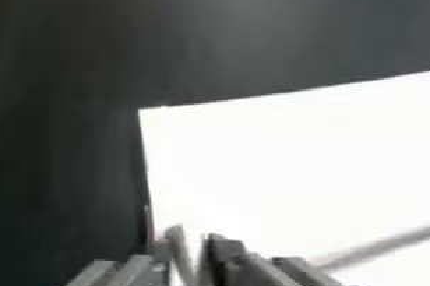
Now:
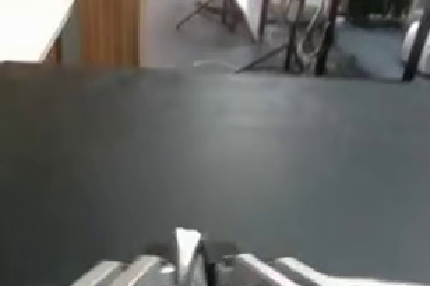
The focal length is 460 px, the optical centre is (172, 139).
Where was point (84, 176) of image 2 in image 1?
[111, 0]
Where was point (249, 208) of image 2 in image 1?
[241, 5]
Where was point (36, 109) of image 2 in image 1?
out of view
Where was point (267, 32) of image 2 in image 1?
out of view
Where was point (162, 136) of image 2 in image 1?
out of view
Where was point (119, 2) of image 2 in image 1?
out of view
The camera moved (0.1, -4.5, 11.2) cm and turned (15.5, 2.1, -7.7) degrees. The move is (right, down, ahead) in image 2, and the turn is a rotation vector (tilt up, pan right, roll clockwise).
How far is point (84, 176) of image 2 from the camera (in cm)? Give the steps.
In image 1: (111, 0)
Lens distortion: small
Corrected for the turn = (111, 0) rotated by (-15.5, -2.1, 7.7) degrees = (107, 120)
Disparity in y = 120 − 176 = -56 px
Pixels from centre = 120 − 139 = -19 px
Depth = (focal length × move down − pixels from centre × move ahead) ÷ disparity = (460 × (-4.5) − (-19) × 11.2) ÷ (-56) = (-2070 − (-212.8)) ÷ (-56) = -1857.2 ÷ (-56) = 33.2 cm
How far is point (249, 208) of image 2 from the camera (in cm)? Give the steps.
In image 1: (241, 5)
Lens distortion: small
Corrected for the turn = (241, 5) rotated by (-15.5, -2.1, 7.7) degrees = (230, 142)
Disparity in y = 142 − 208 = -66 px
Pixels from centre = 142 − 139 = 3 px
Depth = (focal length × move down − pixels from centre × move ahead) ÷ disparity = (460 × (-4.5) − 3 × 11.2) ÷ (-66) = (-2070 − 33.6) ÷ (-66) = -2103.6 ÷ (-66) = 31.9 cm
